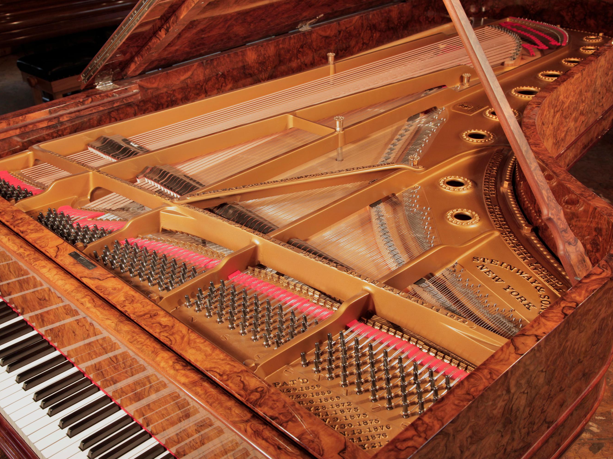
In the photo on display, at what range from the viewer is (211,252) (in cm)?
227

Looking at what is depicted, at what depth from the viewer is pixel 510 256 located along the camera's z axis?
2.39 metres

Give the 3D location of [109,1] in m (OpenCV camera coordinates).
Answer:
(-1.83, -2.11, 5.54)

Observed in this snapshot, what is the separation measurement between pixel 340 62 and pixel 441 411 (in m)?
3.01

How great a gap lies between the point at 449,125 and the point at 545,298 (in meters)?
1.59

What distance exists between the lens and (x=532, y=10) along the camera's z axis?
4.95 m

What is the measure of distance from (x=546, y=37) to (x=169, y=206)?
3524mm

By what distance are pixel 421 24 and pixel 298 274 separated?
3.20 metres

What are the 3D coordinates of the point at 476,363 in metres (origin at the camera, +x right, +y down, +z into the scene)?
(0.50, 0.39, 1.74)

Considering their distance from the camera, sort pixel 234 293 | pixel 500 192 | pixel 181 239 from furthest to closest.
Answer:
pixel 500 192 → pixel 181 239 → pixel 234 293

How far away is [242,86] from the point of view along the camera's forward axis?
3717mm

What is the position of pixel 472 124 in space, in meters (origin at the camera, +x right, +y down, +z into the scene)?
(0.98, -0.62, 3.51)

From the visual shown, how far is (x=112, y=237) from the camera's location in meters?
2.23

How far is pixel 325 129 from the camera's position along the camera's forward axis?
3.14 meters

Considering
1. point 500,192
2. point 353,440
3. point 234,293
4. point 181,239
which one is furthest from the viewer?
point 500,192

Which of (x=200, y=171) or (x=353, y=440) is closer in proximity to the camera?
(x=353, y=440)

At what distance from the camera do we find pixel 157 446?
1.73m

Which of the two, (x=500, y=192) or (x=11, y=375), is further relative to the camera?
(x=500, y=192)

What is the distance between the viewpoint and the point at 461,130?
11.3 feet

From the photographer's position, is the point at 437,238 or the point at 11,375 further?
the point at 437,238

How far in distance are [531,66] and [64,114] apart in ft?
10.0

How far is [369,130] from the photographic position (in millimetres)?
3217

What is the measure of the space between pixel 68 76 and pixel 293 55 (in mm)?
2355
